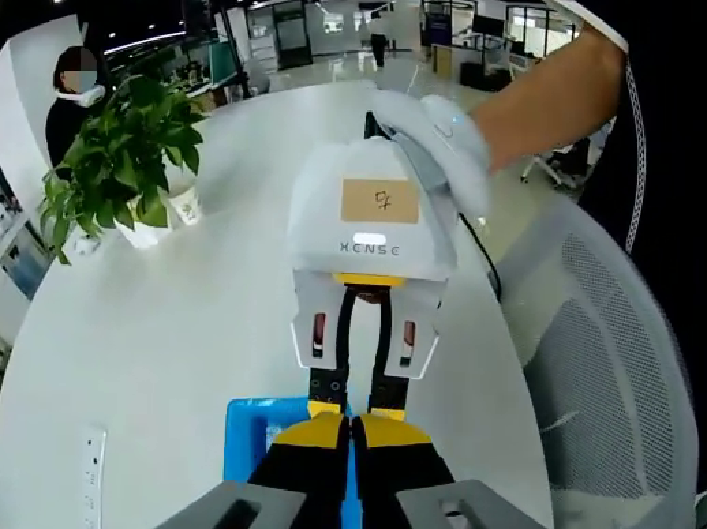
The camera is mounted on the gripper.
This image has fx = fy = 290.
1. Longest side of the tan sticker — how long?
0.025 metres
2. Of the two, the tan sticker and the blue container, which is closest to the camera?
the tan sticker
